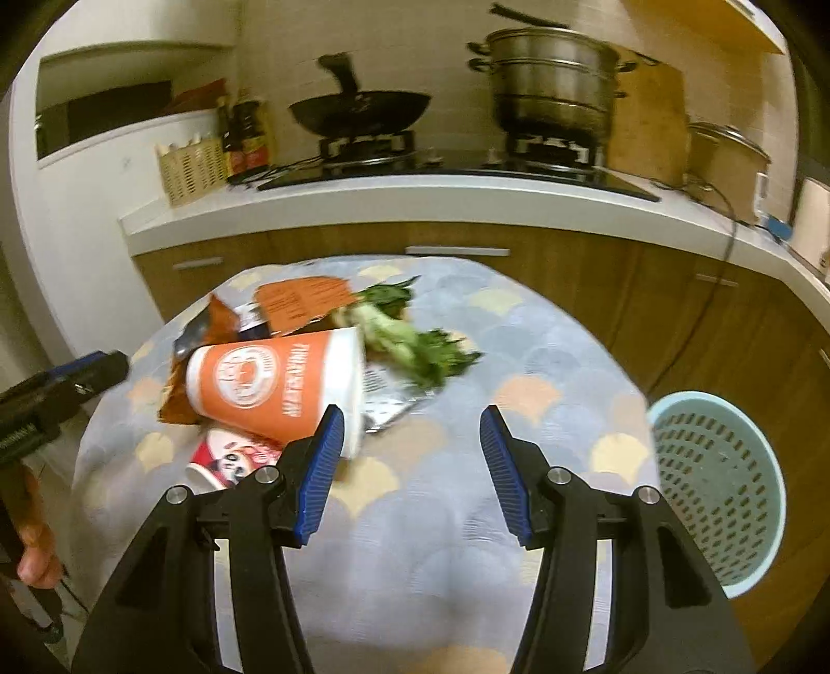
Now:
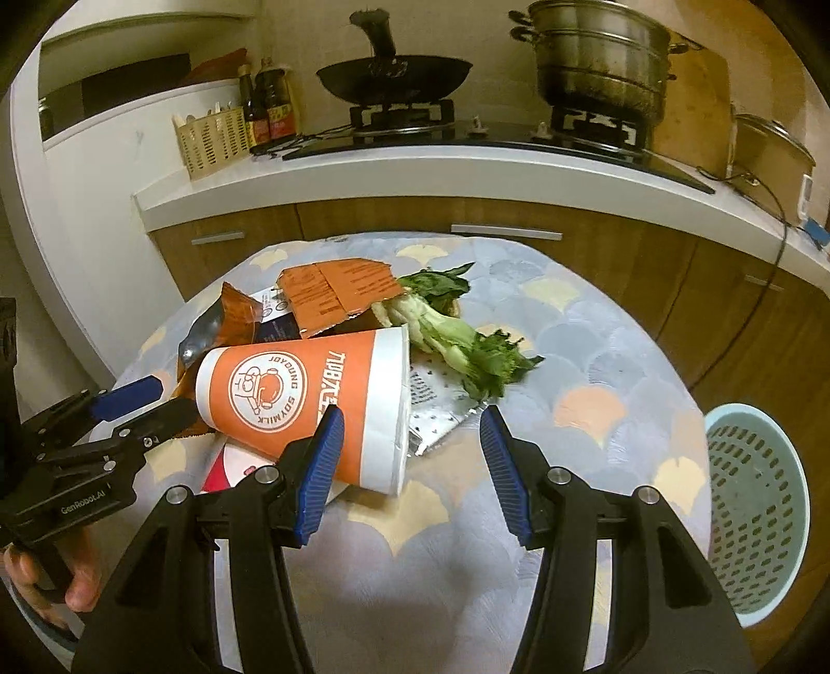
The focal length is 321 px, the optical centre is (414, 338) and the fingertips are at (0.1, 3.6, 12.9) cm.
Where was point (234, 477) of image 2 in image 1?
[217, 455]
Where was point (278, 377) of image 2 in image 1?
[255, 363]
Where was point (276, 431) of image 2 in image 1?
[253, 407]
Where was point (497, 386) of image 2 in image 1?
[438, 376]
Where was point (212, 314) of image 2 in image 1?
[200, 320]
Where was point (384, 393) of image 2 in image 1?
[337, 374]
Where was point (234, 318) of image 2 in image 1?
[219, 323]
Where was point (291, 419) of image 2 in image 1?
[266, 397]
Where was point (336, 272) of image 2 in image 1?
[303, 287]
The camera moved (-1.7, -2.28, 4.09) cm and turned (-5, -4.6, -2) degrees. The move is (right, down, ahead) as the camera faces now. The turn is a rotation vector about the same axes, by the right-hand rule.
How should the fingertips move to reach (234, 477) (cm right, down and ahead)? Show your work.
Match in image 1: (217, 455)
Lens distortion: too large to triangulate
Estimated depth: about 14.2 cm
Right of the camera: about -9.8 cm
Down from the camera: about 7.6 cm
Offset = (right, down, depth) - fingertips = (-9.8, 7.6, 14.2) - (0.1, 3.6, 12.9) = (-9.9, 4.0, 1.3) cm
Is that point where the fingertips would close? no
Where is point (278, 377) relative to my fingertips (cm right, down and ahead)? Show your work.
Match in image 1: (255, 363)
Lens distortion: small
Without the rotation = (255, 363) rotated by (5, 4.6, 2) degrees = (286, 330)
Parallax in y = 330 - 377 = -47 px
Pixels from centre = 330 - 338 = -8 px
Depth = (focal length * move down - pixels from centre * move ahead) / parallax = (321 * (-2.28) - (-8) * 4.09) / (-47) = (-731.88 - (-32.72)) / (-47) = -699.16 / (-47) = 14.9 cm
Right of the camera: about -6.8 cm
Down from the camera: about 2.0 cm
Offset = (right, down, depth) - fingertips = (-6.8, 2.0, 14.9) - (0.1, 3.6, 12.9) = (-6.9, -1.6, 2.0) cm
Is that point where the fingertips would close? no
